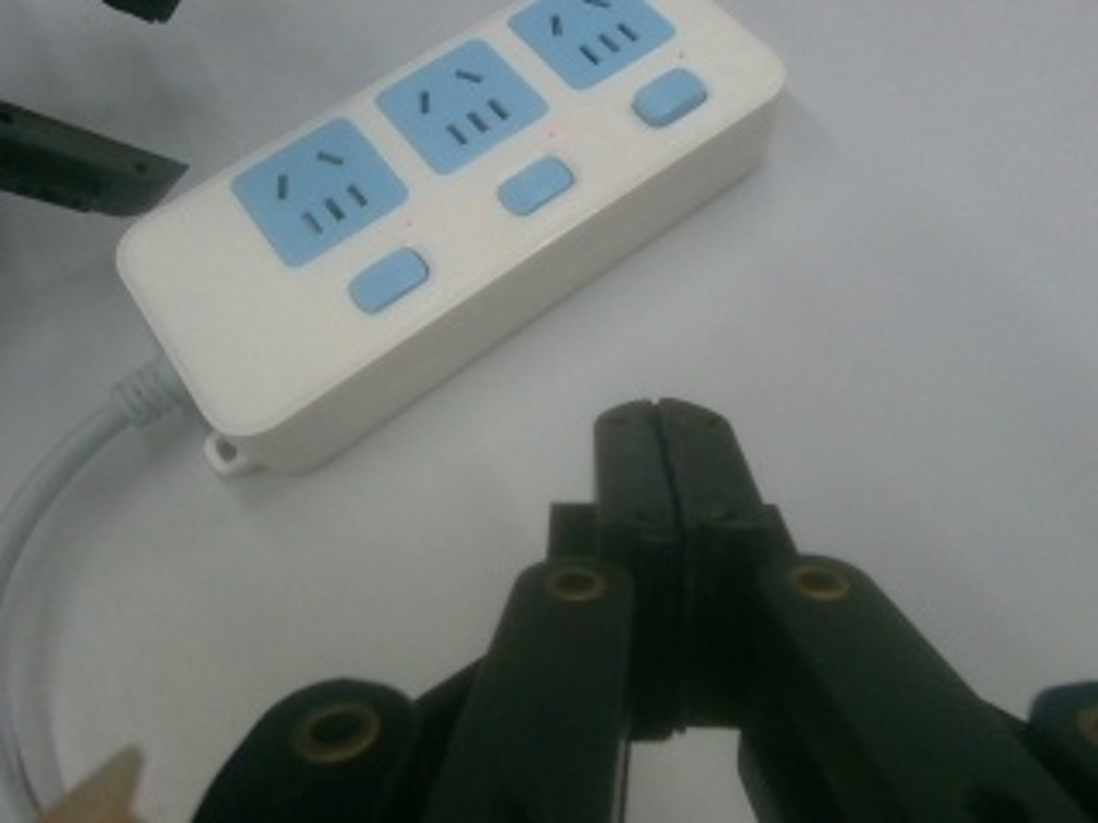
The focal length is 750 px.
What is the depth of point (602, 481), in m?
0.091
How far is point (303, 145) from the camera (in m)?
0.189
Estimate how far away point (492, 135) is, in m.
0.187
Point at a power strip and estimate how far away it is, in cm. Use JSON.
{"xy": [379, 245], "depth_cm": 17.7}
